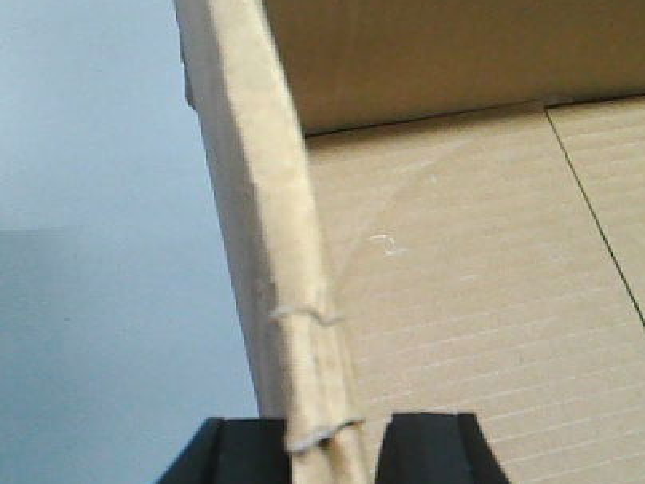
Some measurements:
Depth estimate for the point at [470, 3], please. 288 millimetres
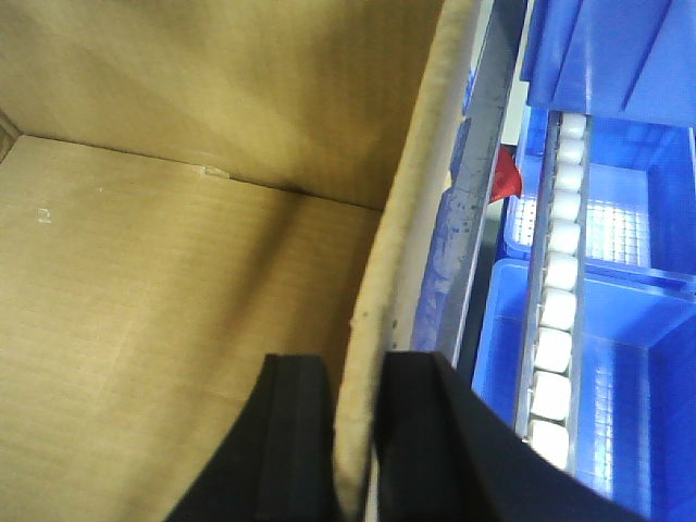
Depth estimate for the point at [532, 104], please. 538 millimetres
